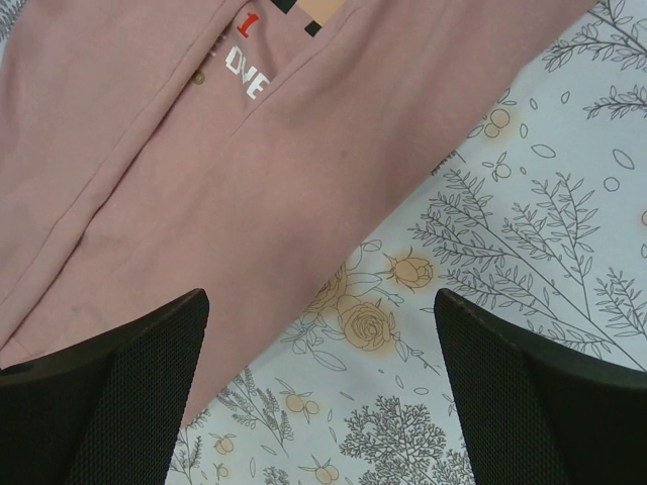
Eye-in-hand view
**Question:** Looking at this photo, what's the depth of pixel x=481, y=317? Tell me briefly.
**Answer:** It's 112 mm away.

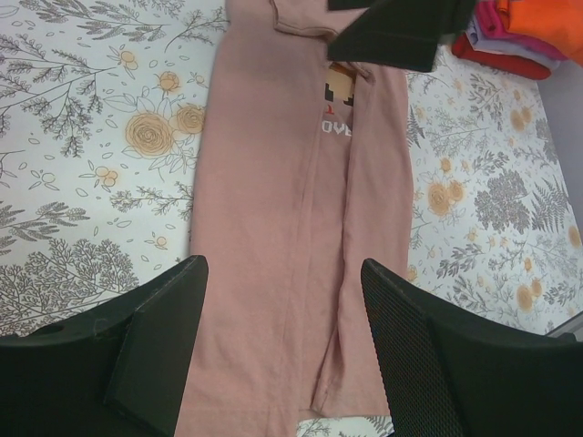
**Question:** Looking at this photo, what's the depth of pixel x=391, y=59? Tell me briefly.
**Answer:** It's 266 mm away.

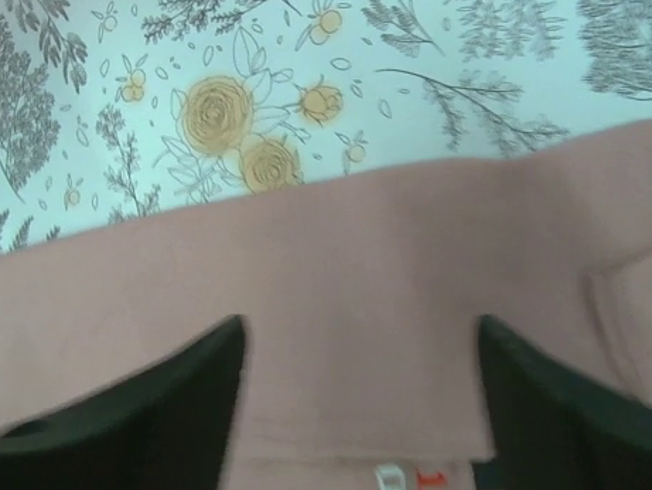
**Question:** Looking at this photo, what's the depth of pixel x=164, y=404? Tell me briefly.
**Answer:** It's 90 mm away.

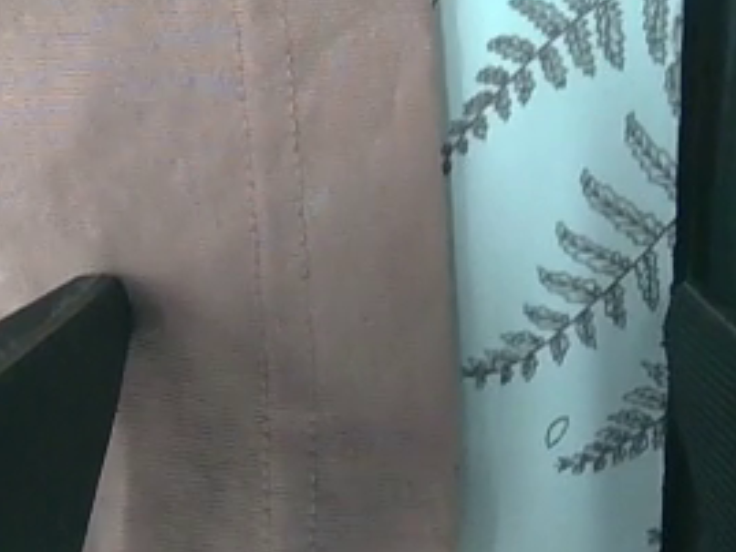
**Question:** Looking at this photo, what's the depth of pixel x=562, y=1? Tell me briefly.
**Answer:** It's 137 mm away.

